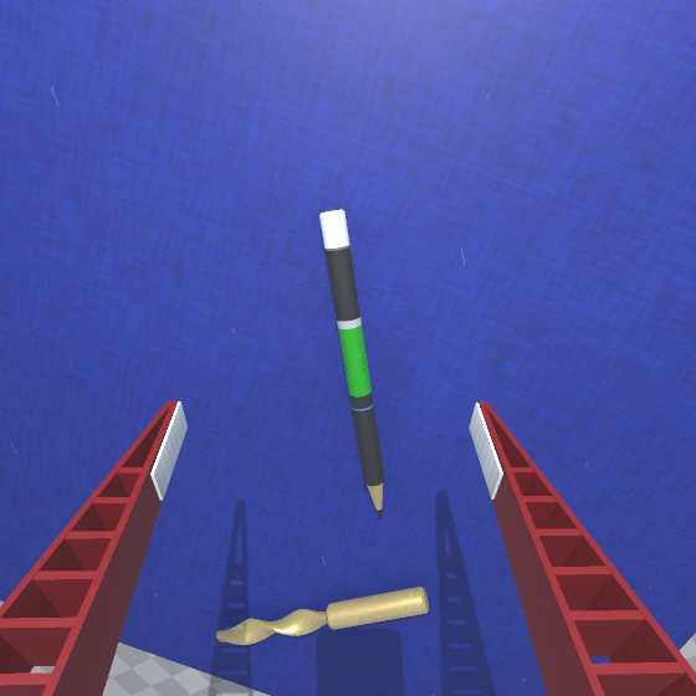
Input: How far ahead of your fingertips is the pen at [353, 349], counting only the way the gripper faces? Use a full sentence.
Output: Depth-wise, along the approach, the pen at [353, 349] lies in front of the fingers by 6.1 cm.
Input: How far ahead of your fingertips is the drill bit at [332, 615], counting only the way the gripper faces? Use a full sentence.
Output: Depth-wise, along the approach, the drill bit at [332, 615] lies in front of the fingers by 1.5 cm.
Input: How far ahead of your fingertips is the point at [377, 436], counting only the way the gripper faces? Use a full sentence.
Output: Depth-wise, along the approach, the point at [377, 436] lies in front of the fingers by 4.9 cm.
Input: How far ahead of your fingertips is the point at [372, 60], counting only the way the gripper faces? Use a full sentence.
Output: Depth-wise, along the approach, the point at [372, 60] lies in front of the fingers by 10.4 cm.
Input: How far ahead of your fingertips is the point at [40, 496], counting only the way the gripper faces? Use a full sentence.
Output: Depth-wise, along the approach, the point at [40, 496] lies in front of the fingers by 6.1 cm.
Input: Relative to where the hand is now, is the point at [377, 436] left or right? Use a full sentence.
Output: To bring the tool in line with the point at [377, 436], nudge it right.
